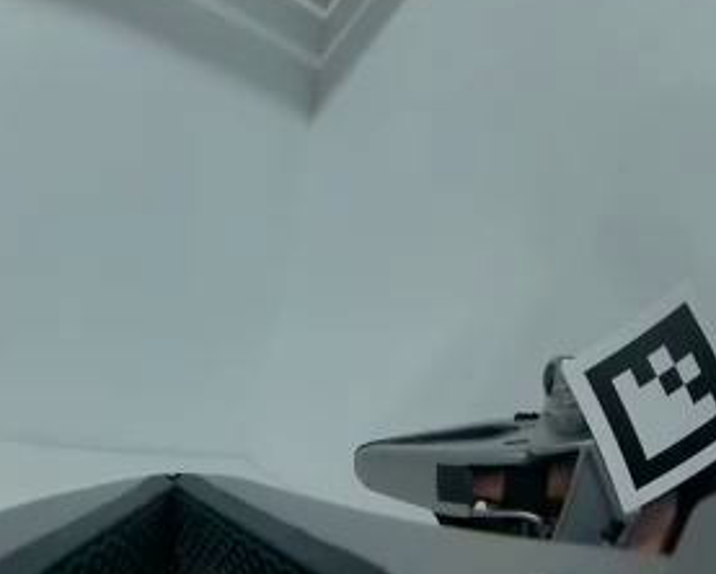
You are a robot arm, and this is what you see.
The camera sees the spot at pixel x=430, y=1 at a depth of 79.6 centimeters.
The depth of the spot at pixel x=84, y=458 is 51.2 centimeters.
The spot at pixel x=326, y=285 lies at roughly 80.9 centimeters from the camera.
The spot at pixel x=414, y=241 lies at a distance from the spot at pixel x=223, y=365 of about 44.8 centimeters.
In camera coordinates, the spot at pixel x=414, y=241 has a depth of 70.7 centimeters.
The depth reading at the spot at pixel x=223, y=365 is 77.7 centimeters.
